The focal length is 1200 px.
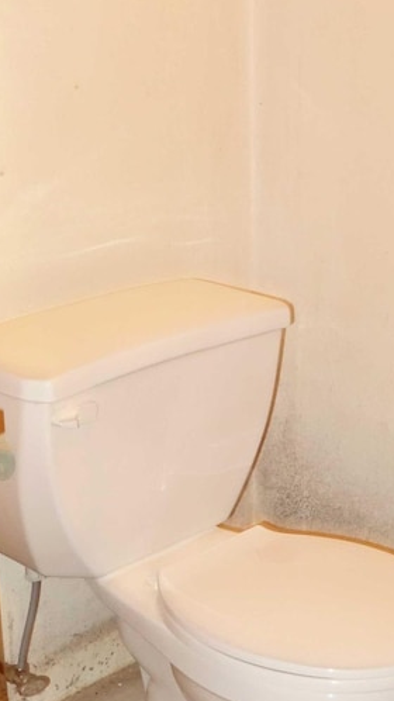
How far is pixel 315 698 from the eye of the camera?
1509mm

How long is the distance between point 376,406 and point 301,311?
23cm

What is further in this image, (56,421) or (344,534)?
(344,534)

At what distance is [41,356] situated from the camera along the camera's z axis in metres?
1.66

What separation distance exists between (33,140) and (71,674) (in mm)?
968

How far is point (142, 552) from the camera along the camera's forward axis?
1.85m

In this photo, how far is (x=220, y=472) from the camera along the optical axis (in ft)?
6.29

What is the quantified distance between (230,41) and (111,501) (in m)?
0.90

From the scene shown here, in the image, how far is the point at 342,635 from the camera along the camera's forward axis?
1.57m

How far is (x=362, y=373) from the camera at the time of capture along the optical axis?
7.20 feet

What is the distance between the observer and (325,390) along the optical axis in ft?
7.43

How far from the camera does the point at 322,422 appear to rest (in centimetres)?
228

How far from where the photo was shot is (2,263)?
189cm

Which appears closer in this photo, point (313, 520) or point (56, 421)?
point (56, 421)

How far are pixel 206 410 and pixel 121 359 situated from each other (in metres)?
0.23

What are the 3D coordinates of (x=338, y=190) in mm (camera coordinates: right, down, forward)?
(250, -279, 2152)

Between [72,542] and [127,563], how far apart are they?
0.14 metres

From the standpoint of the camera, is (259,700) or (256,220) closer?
(259,700)

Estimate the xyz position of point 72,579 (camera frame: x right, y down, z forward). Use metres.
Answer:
(-0.22, 0.40, 2.05)

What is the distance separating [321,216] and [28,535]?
2.74 ft

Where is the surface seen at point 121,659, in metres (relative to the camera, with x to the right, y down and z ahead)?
(-0.15, 0.60, 2.28)
